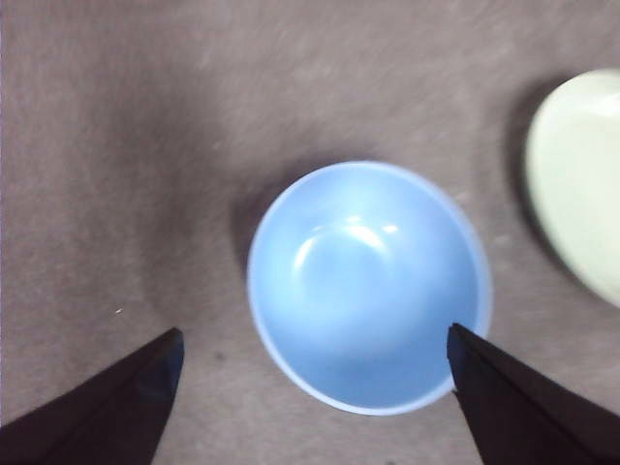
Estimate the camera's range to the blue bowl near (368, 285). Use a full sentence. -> The blue bowl near (368, 285) has a depth from the camera of 28 cm.
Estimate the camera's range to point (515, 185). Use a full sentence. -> Point (515, 185) has a depth from the camera of 34 cm.
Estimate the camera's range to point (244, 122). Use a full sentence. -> Point (244, 122) has a depth from the camera of 30 cm.
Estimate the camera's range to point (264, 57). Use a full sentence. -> Point (264, 57) has a depth from the camera of 32 cm.
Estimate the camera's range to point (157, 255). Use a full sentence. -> Point (157, 255) has a depth from the camera of 27 cm.
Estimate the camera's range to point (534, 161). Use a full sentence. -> Point (534, 161) has a depth from the camera of 33 cm.
